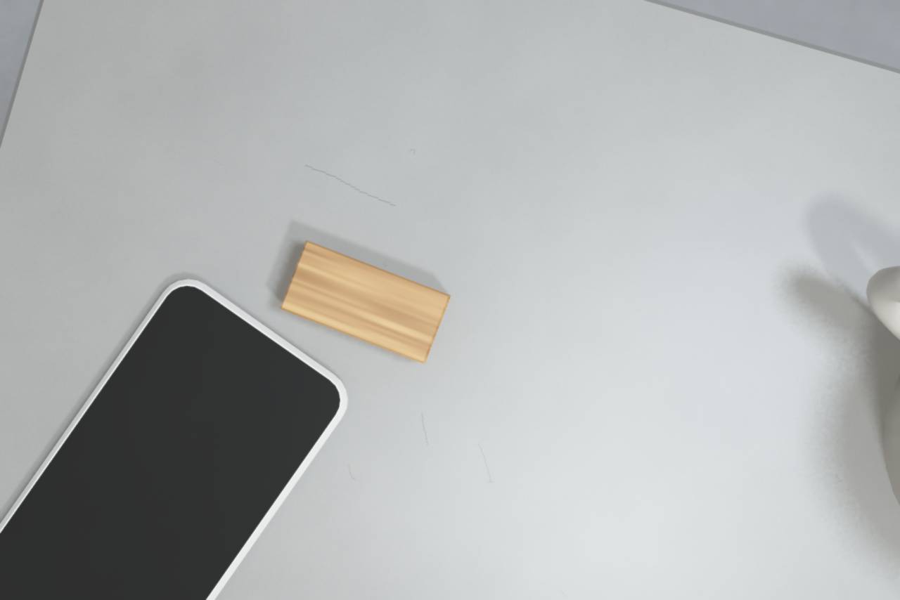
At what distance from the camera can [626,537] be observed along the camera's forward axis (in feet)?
1.231

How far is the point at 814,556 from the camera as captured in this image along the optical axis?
0.375 meters

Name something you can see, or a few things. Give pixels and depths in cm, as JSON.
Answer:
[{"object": "block", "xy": [365, 301], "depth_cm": 35.6}]

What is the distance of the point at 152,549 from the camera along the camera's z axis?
14.44 inches

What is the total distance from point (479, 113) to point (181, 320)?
0.375 ft

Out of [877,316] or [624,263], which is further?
[624,263]

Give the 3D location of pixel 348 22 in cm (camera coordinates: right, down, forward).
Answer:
(-3.2, -8.9, 37.7)

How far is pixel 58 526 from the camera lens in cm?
36.7

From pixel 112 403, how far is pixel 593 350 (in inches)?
5.94

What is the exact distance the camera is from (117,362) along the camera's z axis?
0.368 meters

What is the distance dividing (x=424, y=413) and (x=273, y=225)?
7.7 cm

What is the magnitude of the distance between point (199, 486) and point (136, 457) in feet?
0.070

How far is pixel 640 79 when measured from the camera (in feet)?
1.238

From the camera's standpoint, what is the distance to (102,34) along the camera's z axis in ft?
1.238

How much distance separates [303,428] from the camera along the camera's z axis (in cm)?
36.7

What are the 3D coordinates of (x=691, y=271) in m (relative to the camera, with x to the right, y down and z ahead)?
(0.077, -0.009, 0.376)
